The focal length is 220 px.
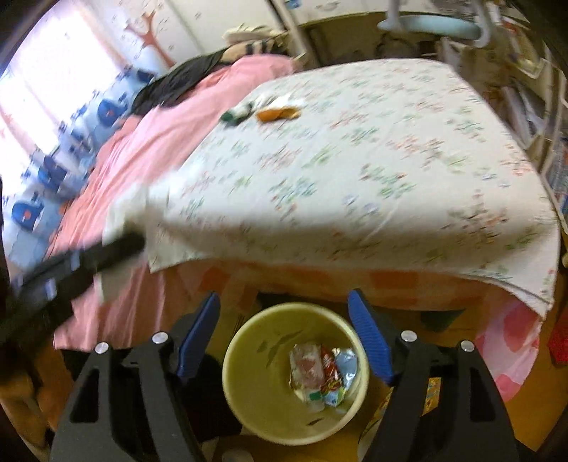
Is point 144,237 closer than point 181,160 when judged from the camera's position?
Yes

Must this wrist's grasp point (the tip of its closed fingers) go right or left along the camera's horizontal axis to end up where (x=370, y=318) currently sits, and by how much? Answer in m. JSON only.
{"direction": "right", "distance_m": 0.037}

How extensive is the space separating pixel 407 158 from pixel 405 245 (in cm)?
7.7

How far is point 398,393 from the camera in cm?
4.6

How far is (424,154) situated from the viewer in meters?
0.153

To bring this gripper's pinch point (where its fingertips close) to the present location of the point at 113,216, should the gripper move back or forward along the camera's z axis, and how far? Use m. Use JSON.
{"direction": "back", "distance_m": 0.026}

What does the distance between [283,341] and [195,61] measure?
1.182 metres

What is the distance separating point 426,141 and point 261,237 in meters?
0.189

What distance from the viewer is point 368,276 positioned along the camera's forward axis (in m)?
0.234

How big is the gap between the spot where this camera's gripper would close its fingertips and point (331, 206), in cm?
7.8

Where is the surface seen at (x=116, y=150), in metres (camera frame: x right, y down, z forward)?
(-0.841, -0.442, 0.789)

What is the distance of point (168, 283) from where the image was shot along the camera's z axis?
318mm

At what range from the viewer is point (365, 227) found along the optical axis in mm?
152

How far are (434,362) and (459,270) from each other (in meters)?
0.134

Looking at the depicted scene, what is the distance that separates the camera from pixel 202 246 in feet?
0.910

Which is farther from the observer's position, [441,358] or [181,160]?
[181,160]

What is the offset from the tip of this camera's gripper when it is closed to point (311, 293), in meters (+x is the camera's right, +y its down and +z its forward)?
(0.048, 0.060, 0.251)

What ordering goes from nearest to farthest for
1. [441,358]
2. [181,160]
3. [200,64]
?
[441,358] → [181,160] → [200,64]

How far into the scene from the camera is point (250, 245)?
0.225 m

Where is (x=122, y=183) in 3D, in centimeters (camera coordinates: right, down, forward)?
(-31.2, -10.8, 32.7)

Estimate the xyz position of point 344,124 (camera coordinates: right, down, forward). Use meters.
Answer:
(0.072, -0.135, 0.227)

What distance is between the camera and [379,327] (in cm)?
7.9

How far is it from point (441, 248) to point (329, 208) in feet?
0.315

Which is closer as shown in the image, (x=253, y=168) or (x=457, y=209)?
(x=457, y=209)

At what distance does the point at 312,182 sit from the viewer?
0.184 m

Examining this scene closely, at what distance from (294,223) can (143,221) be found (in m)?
0.114

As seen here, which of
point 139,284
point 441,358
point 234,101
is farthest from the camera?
point 234,101
